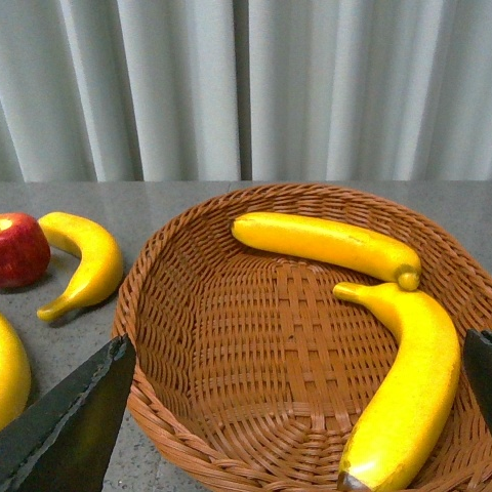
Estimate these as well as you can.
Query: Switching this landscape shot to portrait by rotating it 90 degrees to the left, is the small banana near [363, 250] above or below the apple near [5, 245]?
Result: above
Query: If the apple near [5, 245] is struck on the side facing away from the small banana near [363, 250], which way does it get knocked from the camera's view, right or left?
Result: right
